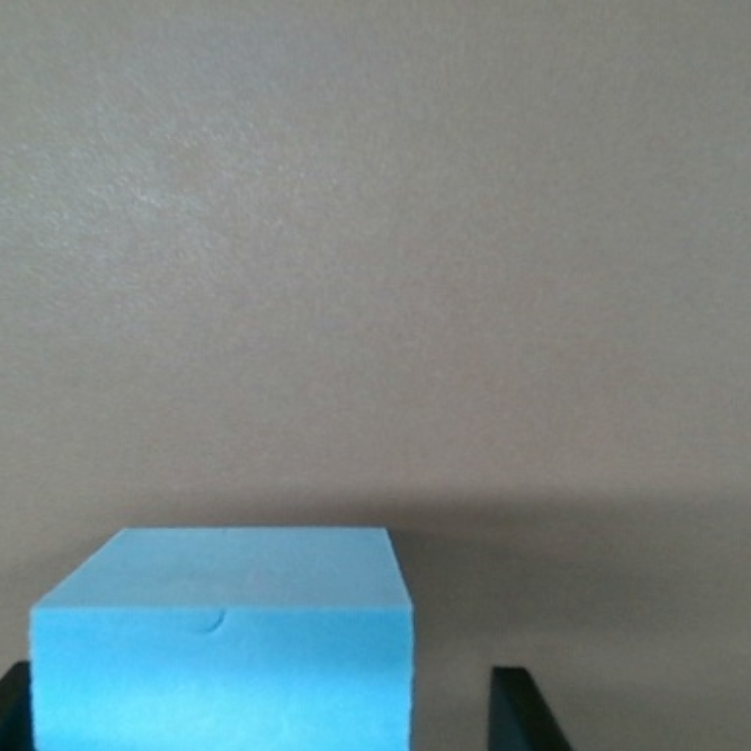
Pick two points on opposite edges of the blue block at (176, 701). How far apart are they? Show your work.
Actual span ≈ 5.7 cm
Edge pixels: (34, 701), (410, 701)
Span in the image = 410 - 34 = 376 px
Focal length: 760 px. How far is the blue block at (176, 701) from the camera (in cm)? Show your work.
Distance = focal length * actual span / span in the image = 760 * 5.7 / 376 = 11.5 cm
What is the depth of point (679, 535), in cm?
17.5
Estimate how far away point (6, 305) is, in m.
0.172
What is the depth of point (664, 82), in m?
0.170
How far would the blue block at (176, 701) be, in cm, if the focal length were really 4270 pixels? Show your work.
Distance = focal length * actual span / span in the image = 4270 * 5.7 / 376 = 64.7 cm
